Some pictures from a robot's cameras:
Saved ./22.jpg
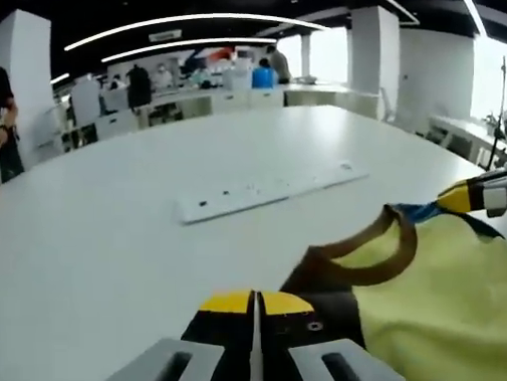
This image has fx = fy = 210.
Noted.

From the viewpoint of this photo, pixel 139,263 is 17 centimeters away.
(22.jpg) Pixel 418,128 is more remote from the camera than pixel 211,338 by 252 centimeters.
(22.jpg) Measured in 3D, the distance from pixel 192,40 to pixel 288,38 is 275 centimeters.
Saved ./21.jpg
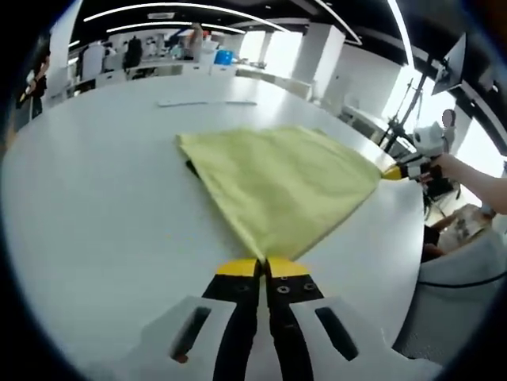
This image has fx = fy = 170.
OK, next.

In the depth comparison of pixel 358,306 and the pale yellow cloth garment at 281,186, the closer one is pixel 358,306.
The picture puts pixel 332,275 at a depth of 14 centimeters.
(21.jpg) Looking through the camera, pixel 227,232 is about 15 centimeters away.
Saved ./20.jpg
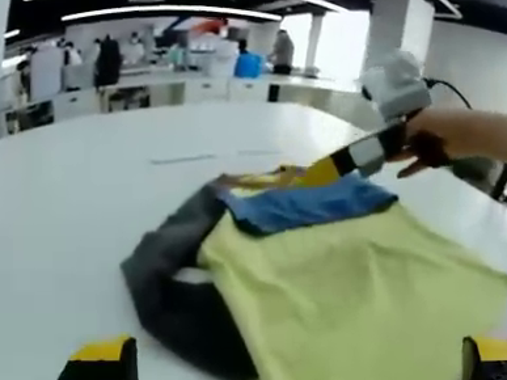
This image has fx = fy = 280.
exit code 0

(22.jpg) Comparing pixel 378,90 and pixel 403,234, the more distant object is pixel 378,90.
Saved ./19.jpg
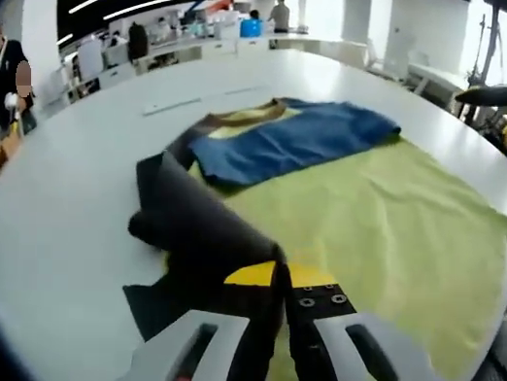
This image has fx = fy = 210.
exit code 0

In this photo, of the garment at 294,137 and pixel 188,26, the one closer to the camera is the garment at 294,137.
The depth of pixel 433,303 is 10 centimeters.
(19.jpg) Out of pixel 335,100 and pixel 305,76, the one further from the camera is pixel 305,76.
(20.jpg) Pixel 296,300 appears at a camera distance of 25 centimeters.
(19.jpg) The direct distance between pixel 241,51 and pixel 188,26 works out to 431 centimeters.
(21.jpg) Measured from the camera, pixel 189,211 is 15 centimeters away.
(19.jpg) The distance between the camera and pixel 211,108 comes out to 34 centimeters.
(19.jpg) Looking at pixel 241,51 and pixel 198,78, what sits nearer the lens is pixel 198,78.
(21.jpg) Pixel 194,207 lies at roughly 16 centimeters from the camera.
